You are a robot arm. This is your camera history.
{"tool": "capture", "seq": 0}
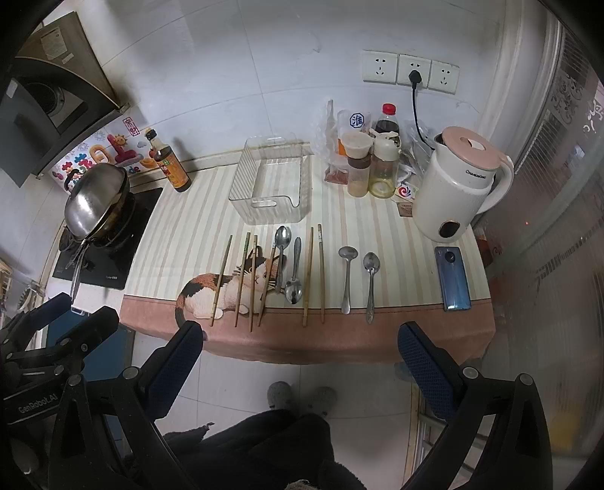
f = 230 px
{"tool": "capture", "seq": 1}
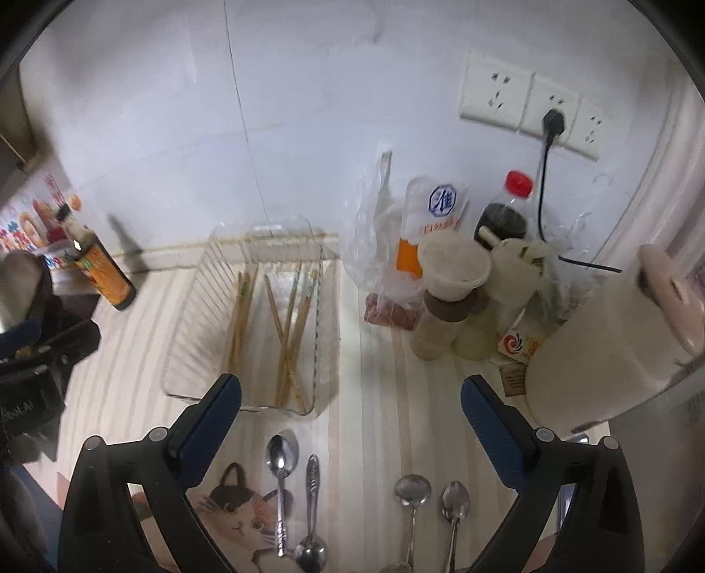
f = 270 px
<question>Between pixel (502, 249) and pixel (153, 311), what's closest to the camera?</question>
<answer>pixel (502, 249)</answer>
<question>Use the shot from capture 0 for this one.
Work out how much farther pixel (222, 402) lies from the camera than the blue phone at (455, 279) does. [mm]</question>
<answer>615</answer>
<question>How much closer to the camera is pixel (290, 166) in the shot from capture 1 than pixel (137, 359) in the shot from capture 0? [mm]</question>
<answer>874</answer>
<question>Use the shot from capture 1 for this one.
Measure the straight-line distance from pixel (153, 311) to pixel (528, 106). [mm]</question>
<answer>664</answer>
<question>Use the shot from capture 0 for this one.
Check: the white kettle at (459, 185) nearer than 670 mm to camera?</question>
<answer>yes</answer>
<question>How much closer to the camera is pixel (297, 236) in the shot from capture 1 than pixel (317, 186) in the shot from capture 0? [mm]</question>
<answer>199</answer>
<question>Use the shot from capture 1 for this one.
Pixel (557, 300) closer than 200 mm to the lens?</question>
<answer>no</answer>
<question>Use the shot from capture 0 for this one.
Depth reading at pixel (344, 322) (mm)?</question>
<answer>448</answer>
